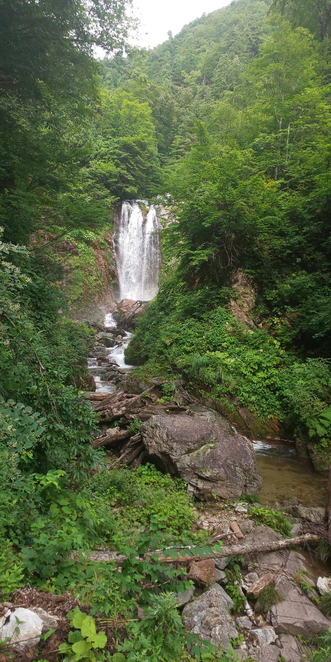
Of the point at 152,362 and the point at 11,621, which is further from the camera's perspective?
the point at 152,362

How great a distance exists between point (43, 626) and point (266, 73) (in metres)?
17.2

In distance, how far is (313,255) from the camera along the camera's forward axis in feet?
30.2

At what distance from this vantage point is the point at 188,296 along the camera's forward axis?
10906 millimetres

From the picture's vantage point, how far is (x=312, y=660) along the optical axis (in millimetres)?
2598

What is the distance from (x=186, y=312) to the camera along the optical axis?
10.4 m

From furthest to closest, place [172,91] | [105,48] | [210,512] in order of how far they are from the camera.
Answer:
[172,91]
[105,48]
[210,512]

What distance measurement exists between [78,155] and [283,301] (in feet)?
24.9

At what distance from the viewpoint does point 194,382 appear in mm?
8281

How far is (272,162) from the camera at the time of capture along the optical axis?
1103cm

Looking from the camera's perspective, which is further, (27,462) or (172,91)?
(172,91)

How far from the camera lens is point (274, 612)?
9.99 ft

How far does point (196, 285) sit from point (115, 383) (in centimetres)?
490

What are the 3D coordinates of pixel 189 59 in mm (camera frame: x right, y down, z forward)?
(3921, -44699, 47531)

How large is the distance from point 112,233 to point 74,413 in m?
23.8

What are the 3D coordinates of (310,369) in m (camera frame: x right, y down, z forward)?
(3.75, 0.99, 7.44)

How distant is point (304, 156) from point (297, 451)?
396 inches

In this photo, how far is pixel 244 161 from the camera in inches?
393

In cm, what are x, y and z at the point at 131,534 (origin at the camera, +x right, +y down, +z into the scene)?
(-37, 224, 318)

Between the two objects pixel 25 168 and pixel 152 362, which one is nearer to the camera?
pixel 25 168

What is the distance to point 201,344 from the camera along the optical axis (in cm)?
890

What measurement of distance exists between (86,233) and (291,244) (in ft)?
49.5

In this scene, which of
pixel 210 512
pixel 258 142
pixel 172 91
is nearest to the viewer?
pixel 210 512
